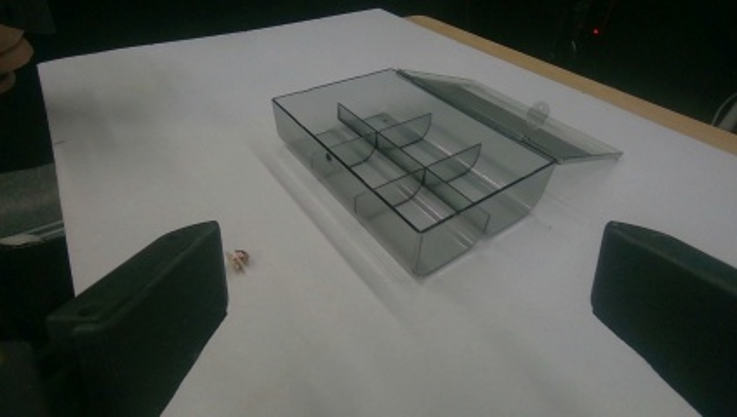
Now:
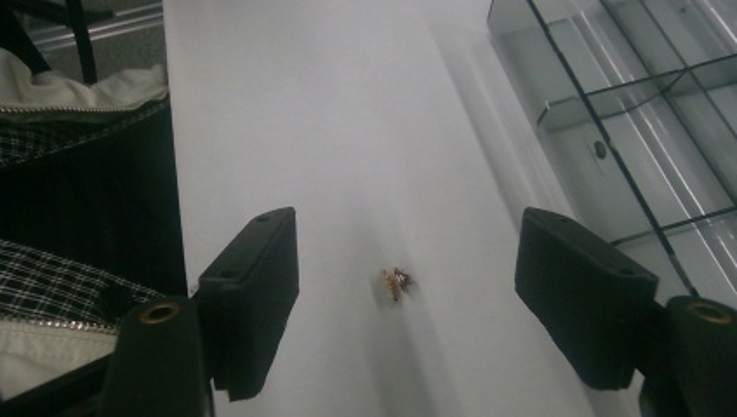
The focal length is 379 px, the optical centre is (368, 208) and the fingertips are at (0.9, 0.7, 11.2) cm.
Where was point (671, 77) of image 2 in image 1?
[372, 136]
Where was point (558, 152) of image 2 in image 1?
[333, 186]
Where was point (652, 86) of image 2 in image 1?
[367, 143]
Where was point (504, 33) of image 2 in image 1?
[292, 141]
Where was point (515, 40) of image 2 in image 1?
[299, 143]
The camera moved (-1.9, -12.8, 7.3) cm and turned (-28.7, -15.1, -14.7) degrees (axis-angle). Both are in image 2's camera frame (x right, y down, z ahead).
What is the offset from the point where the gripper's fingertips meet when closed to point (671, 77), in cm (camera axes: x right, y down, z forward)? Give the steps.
Match in image 1: (372, 136)
Lens distortion: small
Without the rotation = (372, 136) rotated by (28.7, 15.1, 14.7) degrees = (547, -93)
Disparity in y = -93 - 77 = -170 px
Pixels from centre = -93 - 208 = -301 px
Depth = (focal length × move down - pixels from centre × move ahead) / disparity = (379 × (-12.8) - (-301) × 7.3) / (-170) = (-4851.2 - (-2197.3)) / (-170) = -2653.9 / (-170) = 15.6 cm
Right of the camera ≈ 12.6 cm
Down from the camera ≈ -5.5 cm
From the fingertips = (right, down, depth) - fingertips = (12.6, -5.5, 15.6) - (0.9, 0.7, 11.2) = (11.7, -6.2, 4.4) cm
Between the fingers? no
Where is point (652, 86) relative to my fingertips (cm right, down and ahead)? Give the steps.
Match in image 1: (367, 143)
Lens distortion: small
Without the rotation = (367, 143) rotated by (28.7, 15.1, 14.7) degrees = (536, -83)
Disparity in y = -83 - 86 = -169 px
Pixels from centre = -83 - 208 = -291 px
Depth = (focal length × move down - pixels from centre × move ahead) / disparity = (379 × (-12.8) - (-291) × 7.3) / (-169) = (-4851.2 - (-2124.3)) / (-169) = -2726.9 / (-169) = 16.1 cm
Right of the camera ≈ 12.2 cm
Down from the camera ≈ -5.3 cm
From the fingertips = (right, down, depth) - fingertips = (12.2, -5.3, 16.1) - (0.9, 0.7, 11.2) = (11.3, -6.0, 4.9) cm
Between the fingers? no
